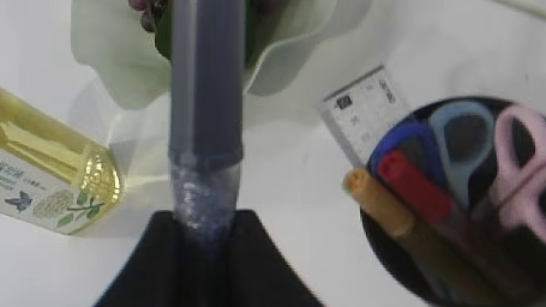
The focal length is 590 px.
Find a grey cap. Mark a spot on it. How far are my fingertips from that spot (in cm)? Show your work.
Where the fingertips would meet: pixel (200, 227), depth ≈ 12.1 cm
Grey cap: pixel (210, 6), depth ≈ 9.8 cm
Ahead = object depth - fingertip depth = 9.8 - 12.1 = -2.3 cm
Right of the fingertips ≈ 0.2 cm
Down from the fingertips ≈ -4.2 cm
Straight-line distance = √(ahead² + right² + down²) = √((-2.3)² + 0.2² + (-4.2)²) = 4.8 cm
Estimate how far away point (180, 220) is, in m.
0.110
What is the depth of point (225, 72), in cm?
10.1
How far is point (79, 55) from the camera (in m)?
0.431
